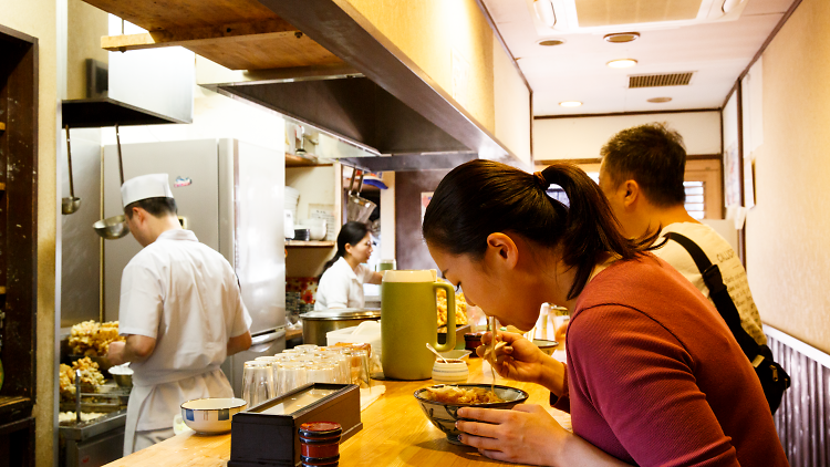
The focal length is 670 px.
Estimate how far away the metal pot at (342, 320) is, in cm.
266.8
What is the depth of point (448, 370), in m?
1.800
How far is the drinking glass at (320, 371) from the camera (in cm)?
153.3
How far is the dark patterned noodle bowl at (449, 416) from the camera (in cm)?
135.0
